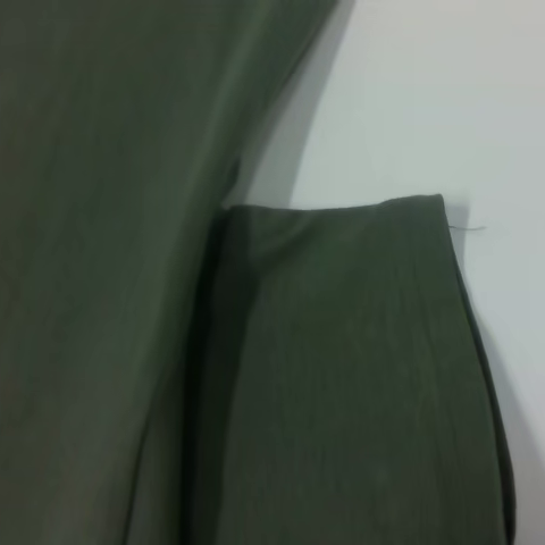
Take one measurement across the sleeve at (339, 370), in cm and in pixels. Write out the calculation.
True size ≈ 9.9 cm
Edges: (186, 370), (488, 370)
Size in the image = 488 − 186 = 302 px
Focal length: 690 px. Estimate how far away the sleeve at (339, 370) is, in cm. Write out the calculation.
Depth = focal length × true size / size in the image = 690 × 9.9 / 302 = 22.6 cm
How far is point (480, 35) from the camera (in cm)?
28.1
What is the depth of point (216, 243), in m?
0.252
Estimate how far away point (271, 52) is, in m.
0.282
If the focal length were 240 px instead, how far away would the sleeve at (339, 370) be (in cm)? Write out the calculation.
Depth = focal length × true size / size in the image = 240 × 9.9 / 302 = 7.9 cm
